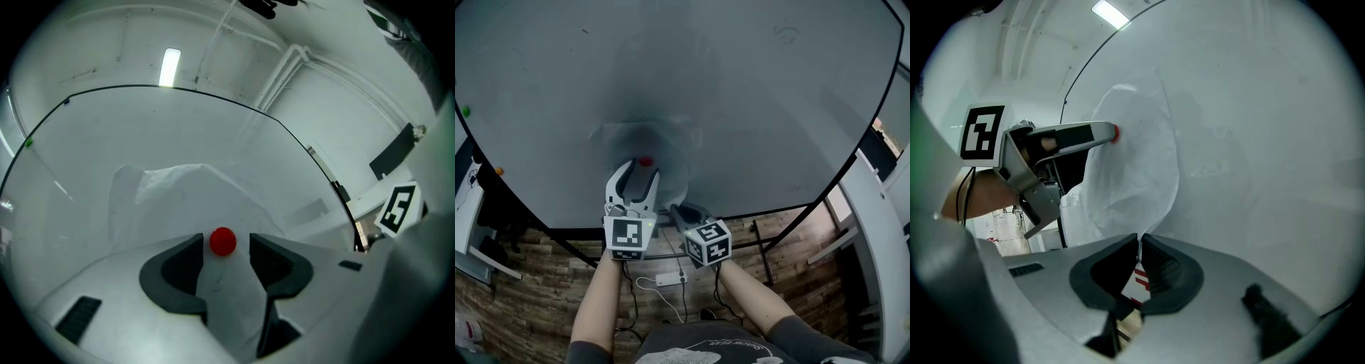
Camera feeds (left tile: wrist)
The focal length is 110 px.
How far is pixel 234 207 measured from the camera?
141 mm

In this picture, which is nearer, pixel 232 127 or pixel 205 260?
pixel 205 260

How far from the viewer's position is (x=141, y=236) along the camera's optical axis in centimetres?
8.0

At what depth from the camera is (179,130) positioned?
0.613 ft

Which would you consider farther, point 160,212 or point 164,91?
point 164,91

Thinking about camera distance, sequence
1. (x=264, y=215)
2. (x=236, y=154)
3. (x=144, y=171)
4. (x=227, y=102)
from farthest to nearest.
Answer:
(x=227, y=102), (x=236, y=154), (x=264, y=215), (x=144, y=171)

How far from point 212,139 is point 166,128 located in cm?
9.2

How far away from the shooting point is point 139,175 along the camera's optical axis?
4.34 inches

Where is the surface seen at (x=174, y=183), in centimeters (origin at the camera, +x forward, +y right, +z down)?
(12.6, -6.5, 0.1)

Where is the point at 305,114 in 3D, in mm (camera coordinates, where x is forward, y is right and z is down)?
(1344, 1278, -1095)

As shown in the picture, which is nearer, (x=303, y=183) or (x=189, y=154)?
(x=189, y=154)

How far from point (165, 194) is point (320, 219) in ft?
1.089

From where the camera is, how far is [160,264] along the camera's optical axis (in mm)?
43

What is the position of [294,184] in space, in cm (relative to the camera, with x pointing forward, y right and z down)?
(24.6, 16.8, 0.5)

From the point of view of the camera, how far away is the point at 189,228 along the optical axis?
104 millimetres

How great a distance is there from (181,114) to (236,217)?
0.259 meters

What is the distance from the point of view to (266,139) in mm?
343

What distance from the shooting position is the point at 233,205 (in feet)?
0.464

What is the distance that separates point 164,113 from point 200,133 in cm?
10.8

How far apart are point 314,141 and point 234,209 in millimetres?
1902

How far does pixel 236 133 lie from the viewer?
0.268 m

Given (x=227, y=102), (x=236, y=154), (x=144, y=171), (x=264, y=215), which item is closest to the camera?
(x=144, y=171)

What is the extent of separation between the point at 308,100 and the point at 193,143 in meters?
2.148
